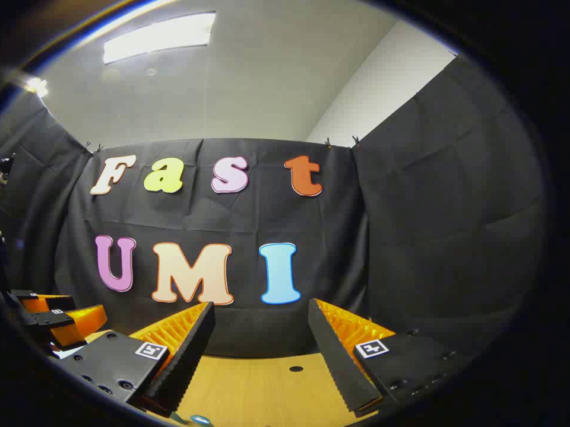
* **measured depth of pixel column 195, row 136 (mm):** 2508
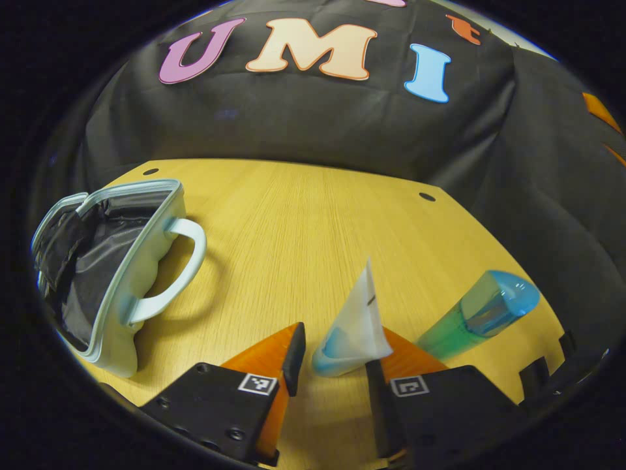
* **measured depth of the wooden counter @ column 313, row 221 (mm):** 339
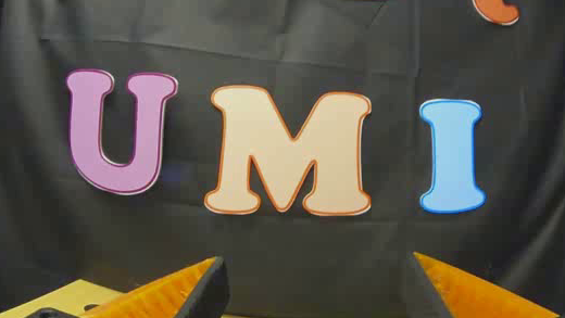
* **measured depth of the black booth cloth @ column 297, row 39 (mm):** 676
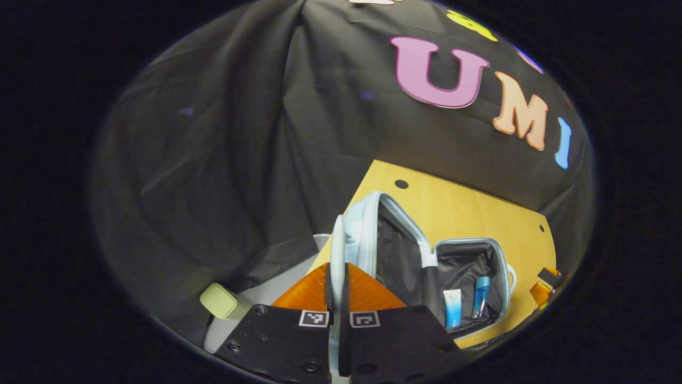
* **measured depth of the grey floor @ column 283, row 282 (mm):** 899
